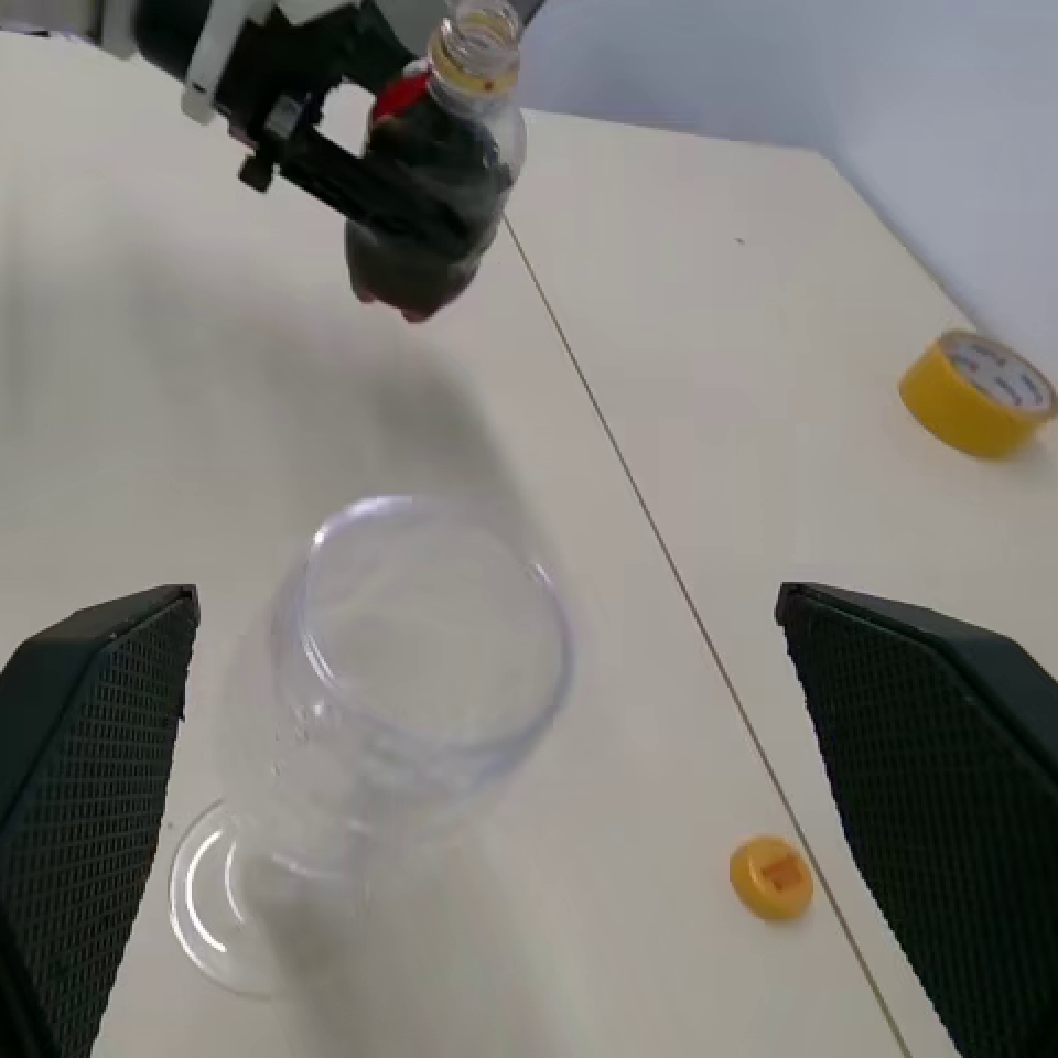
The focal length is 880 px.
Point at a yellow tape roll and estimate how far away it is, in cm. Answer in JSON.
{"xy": [973, 391], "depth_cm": 54.8}
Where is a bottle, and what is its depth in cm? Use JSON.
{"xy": [448, 122], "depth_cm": 31.5}
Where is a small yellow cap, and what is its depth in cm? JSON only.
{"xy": [772, 880], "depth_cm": 32.4}
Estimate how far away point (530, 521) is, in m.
0.417
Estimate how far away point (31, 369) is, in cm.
39.6
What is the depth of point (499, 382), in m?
0.478
